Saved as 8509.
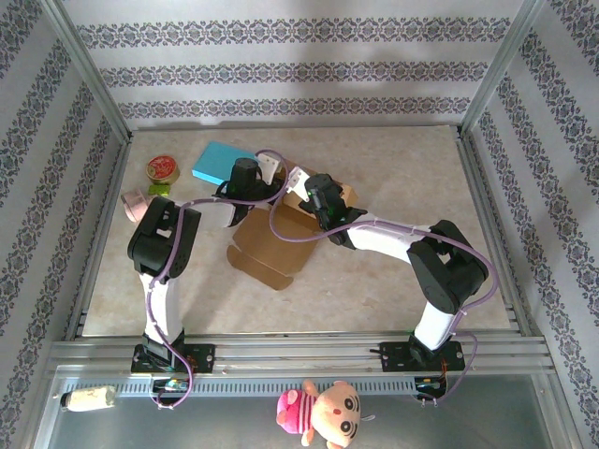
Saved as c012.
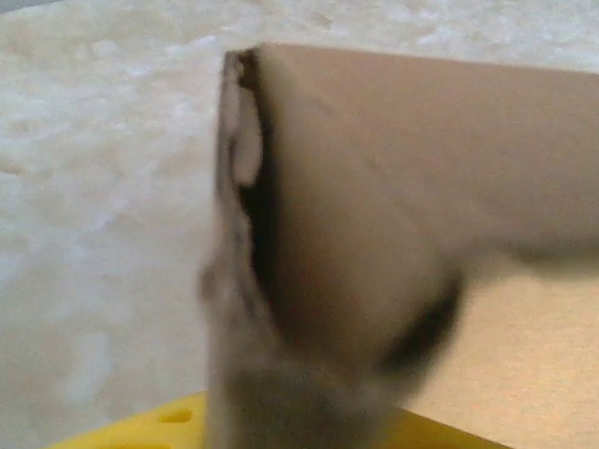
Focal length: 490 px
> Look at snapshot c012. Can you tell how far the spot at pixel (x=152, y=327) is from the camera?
180 millimetres.
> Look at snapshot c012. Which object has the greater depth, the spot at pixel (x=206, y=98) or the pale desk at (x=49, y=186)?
The spot at pixel (x=206, y=98), it's more distant.
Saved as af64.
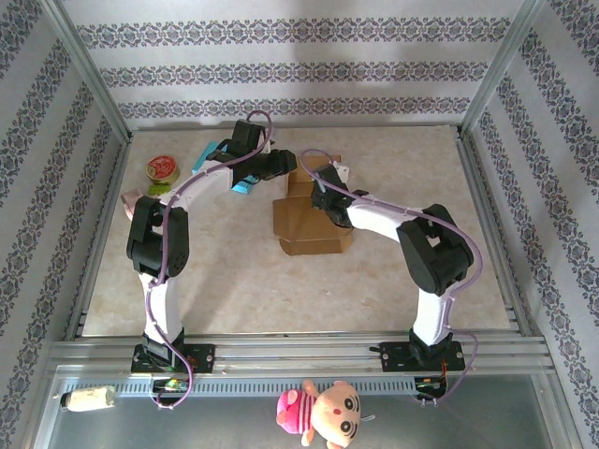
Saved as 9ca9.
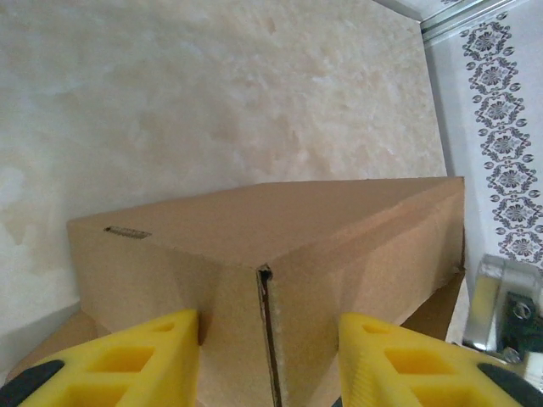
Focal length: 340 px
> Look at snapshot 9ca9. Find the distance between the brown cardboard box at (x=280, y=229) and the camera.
About 106 millimetres from the camera.
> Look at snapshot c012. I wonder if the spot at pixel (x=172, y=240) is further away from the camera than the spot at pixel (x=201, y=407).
Yes.
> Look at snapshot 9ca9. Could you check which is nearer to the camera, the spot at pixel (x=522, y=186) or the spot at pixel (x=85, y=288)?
The closer one is the spot at pixel (x=85, y=288).
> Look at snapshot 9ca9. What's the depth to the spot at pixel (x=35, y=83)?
I'd say 189 millimetres.
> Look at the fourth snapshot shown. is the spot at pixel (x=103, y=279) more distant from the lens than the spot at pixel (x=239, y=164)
No.
